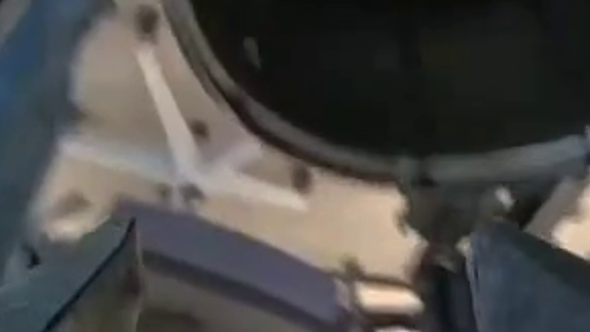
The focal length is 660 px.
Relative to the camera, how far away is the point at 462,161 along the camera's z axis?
0.246 meters

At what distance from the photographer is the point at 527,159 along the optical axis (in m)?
0.244

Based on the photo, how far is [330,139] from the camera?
23.7 centimetres

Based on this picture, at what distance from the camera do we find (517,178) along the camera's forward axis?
245 mm

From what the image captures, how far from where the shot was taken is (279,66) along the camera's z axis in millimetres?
237

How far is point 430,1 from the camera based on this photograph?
0.279 metres

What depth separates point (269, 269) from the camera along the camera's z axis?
37.88 inches
